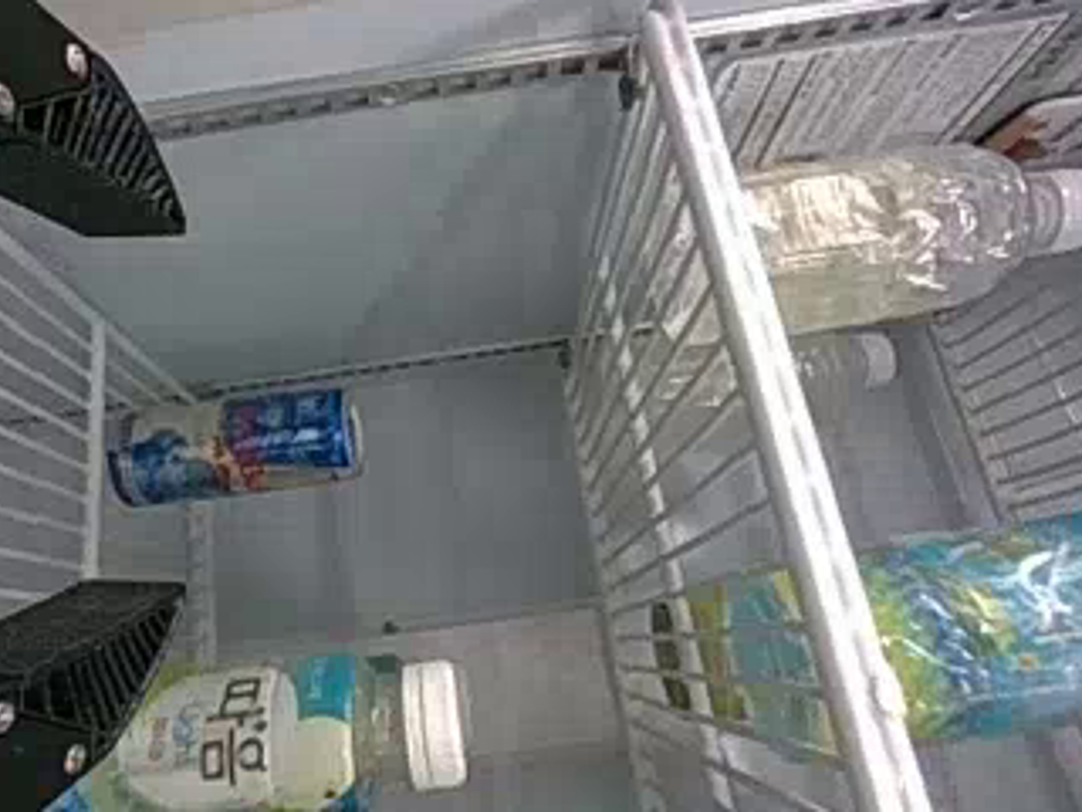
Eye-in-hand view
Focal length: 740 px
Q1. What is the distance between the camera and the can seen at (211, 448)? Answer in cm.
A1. About 39.1 cm

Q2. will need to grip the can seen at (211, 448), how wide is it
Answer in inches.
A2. About 2.0 in

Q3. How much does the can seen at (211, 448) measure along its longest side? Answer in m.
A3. About 0.134 m

